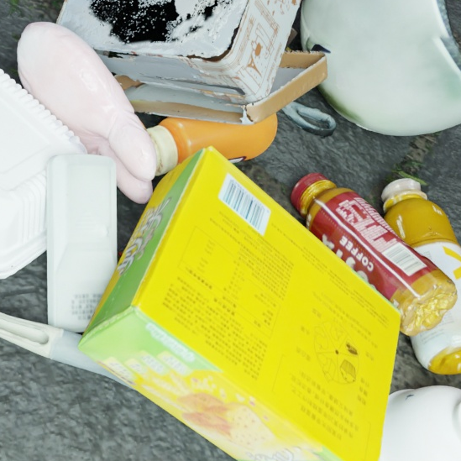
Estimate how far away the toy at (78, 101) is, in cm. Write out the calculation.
Edge pixels: (22, 31), (155, 173)
True size: about 15.2 cm
Size in pixels = sqrt((155 - 22)^2 + (173 - 31)^2) = 195 px
Focal length: about 770 px
Depth = focal length * true size / size in pixels = 770 * 15.2 / 195 = 60.0 cm
